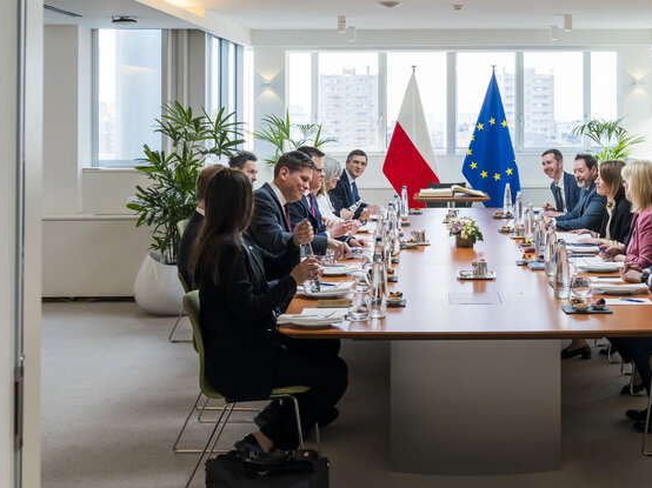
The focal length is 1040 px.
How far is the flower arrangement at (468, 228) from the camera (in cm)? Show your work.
Endpoints: (447, 226), (482, 234)
Physical size ≈ 22.2 cm
Apparent size = √((482 - 447)² + (234 - 226)²) = 36 px
Depth = focal length · physical size / apparent size = 1040 · 22.2 / 36 = 641.3 cm
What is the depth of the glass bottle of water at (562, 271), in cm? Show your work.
Endpoints: (562, 243), (562, 300)
Physical size ≈ 24.8 cm
Apparent size = 300 - 243 = 57 px
Depth = focal length · physical size / apparent size = 1040 · 24.8 / 57 = 452.5 cm
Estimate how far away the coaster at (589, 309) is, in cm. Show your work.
Endpoints: (561, 309), (610, 309)
Physical size ≈ 19.6 cm
Apparent size = 610 - 561 = 49 px
Depth = focal length · physical size / apparent size = 1040 · 19.6 / 49 = 416.0 cm
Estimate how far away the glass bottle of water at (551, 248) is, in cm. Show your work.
Endpoints: (552, 221), (549, 276)
Physical size ≈ 27.8 cm
Apparent size = √((552 - 549)² + (276 - 221)²) = 55 px
Depth = focal length · physical size / apparent size = 1040 · 27.8 / 55 = 525.7 cm
